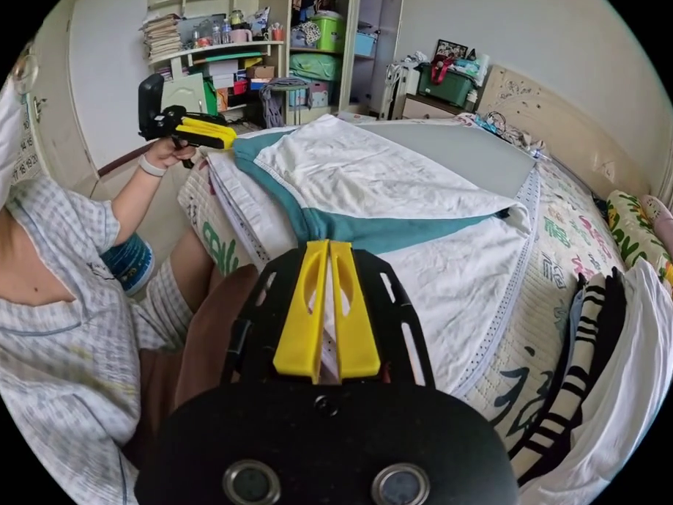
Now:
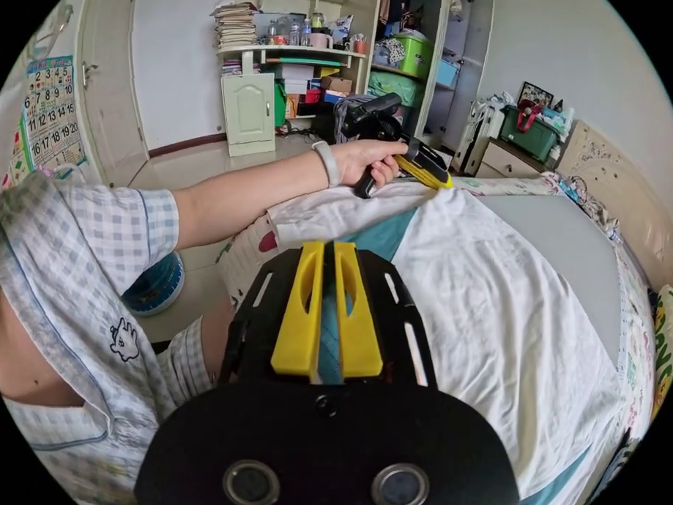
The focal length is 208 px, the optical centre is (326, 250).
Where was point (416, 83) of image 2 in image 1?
[334, 58]
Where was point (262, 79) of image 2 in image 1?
[192, 80]
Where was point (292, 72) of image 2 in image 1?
[218, 69]
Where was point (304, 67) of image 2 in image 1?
[228, 62]
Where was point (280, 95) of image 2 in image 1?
[210, 92]
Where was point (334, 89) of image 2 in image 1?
[258, 77]
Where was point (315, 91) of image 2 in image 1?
[242, 82]
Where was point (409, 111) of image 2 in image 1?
[333, 84]
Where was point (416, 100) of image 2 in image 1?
[336, 74]
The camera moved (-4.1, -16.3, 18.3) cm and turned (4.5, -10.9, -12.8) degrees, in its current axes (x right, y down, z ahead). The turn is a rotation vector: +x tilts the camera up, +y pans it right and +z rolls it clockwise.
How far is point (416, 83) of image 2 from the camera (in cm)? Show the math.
Same point in image 1: (334, 58)
Lens distortion: too large to triangulate
Depth by eye ≈ 166.8 cm
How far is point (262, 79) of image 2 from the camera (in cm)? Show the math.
Same point in image 1: (192, 80)
Lens distortion: too large to triangulate
Depth by eye ≈ 130.1 cm
